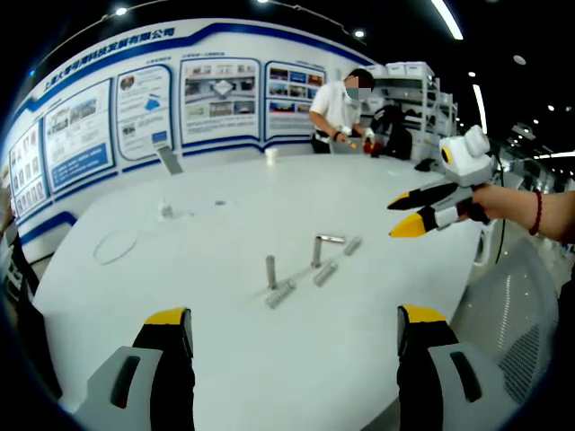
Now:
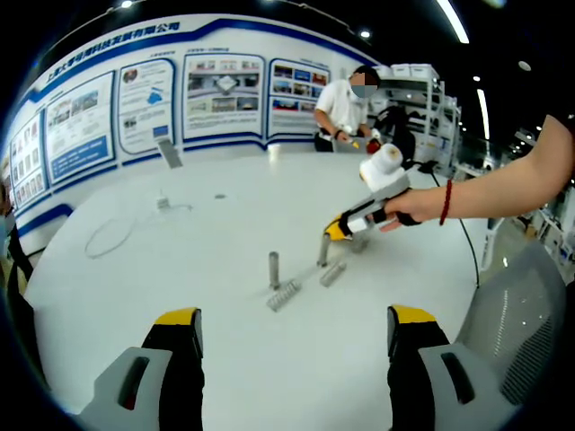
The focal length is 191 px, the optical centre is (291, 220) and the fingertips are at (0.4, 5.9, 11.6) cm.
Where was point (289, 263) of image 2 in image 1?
[285, 265]
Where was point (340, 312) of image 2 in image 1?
[331, 308]
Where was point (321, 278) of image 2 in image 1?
[314, 278]
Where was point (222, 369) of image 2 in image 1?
[219, 366]
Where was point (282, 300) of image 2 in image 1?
[279, 298]
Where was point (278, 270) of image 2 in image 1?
[274, 272]
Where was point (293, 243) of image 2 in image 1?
[288, 246]
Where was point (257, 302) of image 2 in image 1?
[255, 301]
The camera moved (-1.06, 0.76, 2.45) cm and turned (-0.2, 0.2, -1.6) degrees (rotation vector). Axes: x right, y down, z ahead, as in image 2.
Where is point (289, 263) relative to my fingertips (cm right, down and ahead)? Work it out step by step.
Same point in image 1: (285, 265)
Lens distortion: small
Without the rotation = (285, 265) rotated by (0.2, -0.2, 1.6) degrees = (283, 264)
Shift in x = 283 − 289 = -6 px, too small to triangulate
Estimated depth ≈ 29.6 cm
Right of the camera ≈ -0.3 cm
Down from the camera ≈ 6.9 cm
From the fingertips = (right, down, depth) − fingertips = (-0.3, 6.9, 29.6) − (0.4, 5.9, 11.6) = (-0.7, 1.0, 18.0) cm
Would closing now pinch that exact spot? no
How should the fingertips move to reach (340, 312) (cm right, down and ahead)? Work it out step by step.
Same point in image 1: (331, 308)
Lens distortion: too large to triangulate
Estimated depth ≈ 21.5 cm
Right of the camera ≈ 6.1 cm
Down from the camera ≈ 11.6 cm
From the fingertips = (right, down, depth) − fingertips = (6.1, 11.6, 21.5) − (0.4, 5.9, 11.6) = (5.7, 5.7, 9.9) cm
Would closing now pinch that exact spot? no
